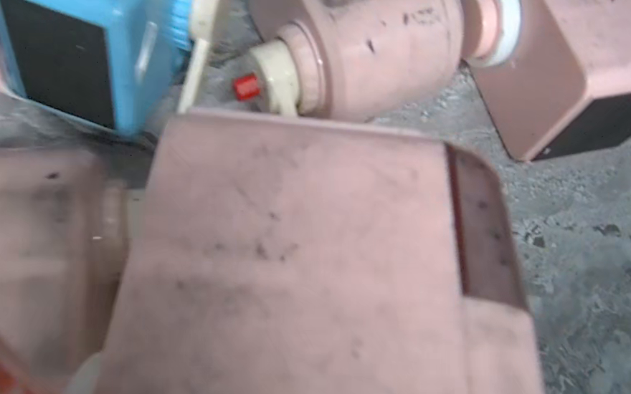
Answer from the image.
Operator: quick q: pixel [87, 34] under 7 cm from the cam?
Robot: Nope.
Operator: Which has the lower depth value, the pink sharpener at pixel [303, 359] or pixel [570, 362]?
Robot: The pink sharpener at pixel [303, 359].
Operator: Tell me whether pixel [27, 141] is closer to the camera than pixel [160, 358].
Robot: Nope.
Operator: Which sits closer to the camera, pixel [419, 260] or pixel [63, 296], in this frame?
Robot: Pixel [419, 260].
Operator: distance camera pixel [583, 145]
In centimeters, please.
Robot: 22.7 cm.
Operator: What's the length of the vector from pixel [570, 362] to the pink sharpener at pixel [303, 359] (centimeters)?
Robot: 17.5 cm.
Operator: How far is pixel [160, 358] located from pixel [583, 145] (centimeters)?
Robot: 21.8 cm.
